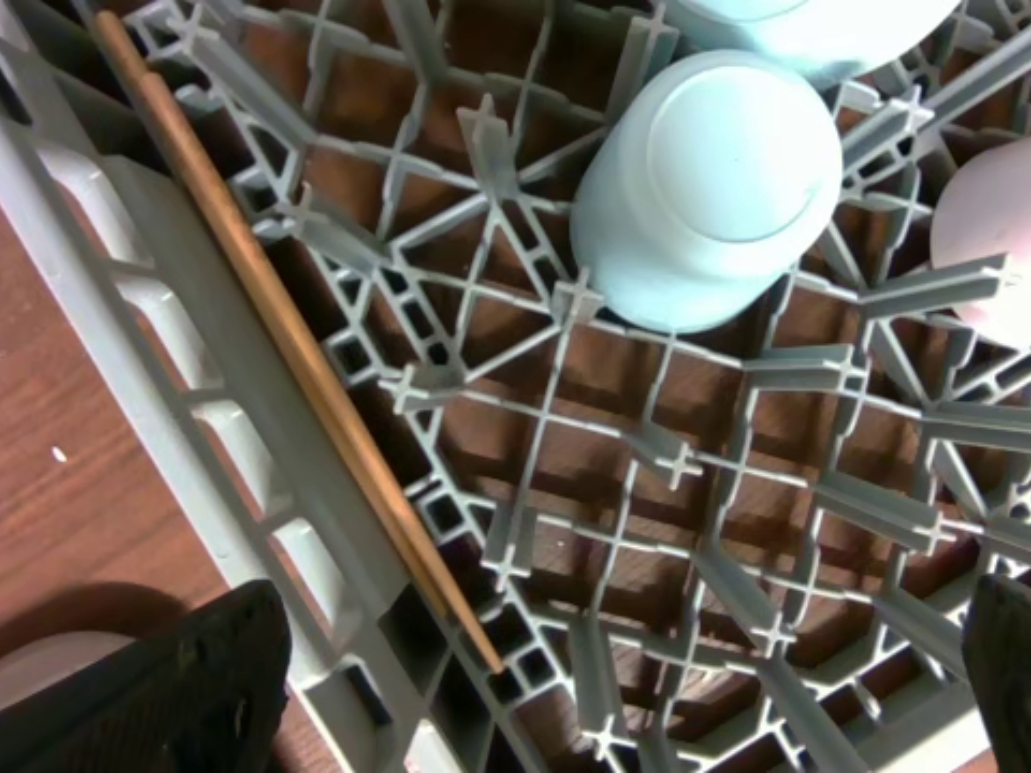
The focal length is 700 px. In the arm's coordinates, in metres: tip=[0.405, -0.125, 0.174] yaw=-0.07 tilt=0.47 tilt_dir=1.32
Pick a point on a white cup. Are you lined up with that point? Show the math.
White cup: pixel (709, 190)
Spot straight below the gripper: (569, 488)
Offset right in the picture ≈ 0.030 m
Offset up in the picture ≈ 0.084 m
Picture right, in the arm's axes = (cos(yaw), sin(yaw)) = (cos(-0.07), sin(-0.07)) = (0.998, -0.070)
Picture up, in the arm's axes = (-sin(yaw), cos(yaw)) = (0.070, 0.998)
Move = offset right × picture right + offset up × picture up = 0.030 × (0.998, -0.070) + 0.084 × (0.070, 0.998) = (0.036, 0.082) m
Goal = tip + move = (0.405, -0.125) + (0.036, 0.082) = (0.441, -0.043) m
Distance to move = √(0.036² + 0.082²) = 0.090 m
Lined up (within 0.02 m)? 0.090 ≥ 0.02, so no
